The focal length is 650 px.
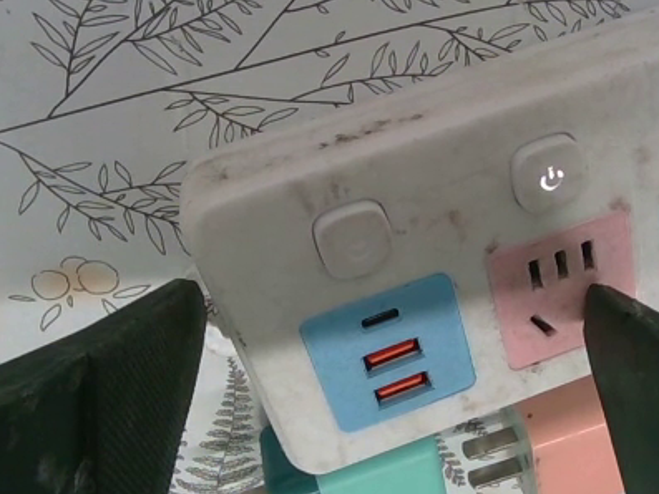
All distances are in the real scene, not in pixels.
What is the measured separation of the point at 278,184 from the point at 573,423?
0.351ft

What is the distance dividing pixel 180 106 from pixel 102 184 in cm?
2.5

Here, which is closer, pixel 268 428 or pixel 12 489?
pixel 12 489

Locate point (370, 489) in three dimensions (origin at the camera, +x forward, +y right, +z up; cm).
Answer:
(16.8, 1.1, -6.2)

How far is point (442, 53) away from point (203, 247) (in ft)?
0.23

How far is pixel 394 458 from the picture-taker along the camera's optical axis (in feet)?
0.55

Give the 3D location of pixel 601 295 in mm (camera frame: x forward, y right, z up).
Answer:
(132, 57, -10)

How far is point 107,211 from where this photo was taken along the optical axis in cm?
15.2

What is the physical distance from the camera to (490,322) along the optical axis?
145mm

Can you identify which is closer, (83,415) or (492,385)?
(83,415)

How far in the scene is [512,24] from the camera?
0.14 meters

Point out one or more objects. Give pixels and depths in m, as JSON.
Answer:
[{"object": "long white plastic power strip", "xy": [425, 146], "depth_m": 0.123}]

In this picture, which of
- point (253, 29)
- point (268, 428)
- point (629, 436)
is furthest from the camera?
point (268, 428)

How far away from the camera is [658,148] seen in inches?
5.15

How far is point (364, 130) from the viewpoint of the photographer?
0.12 metres

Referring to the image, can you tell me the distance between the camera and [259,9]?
0.446 ft

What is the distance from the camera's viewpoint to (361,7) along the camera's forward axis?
13.9 centimetres

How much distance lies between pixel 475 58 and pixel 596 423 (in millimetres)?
102
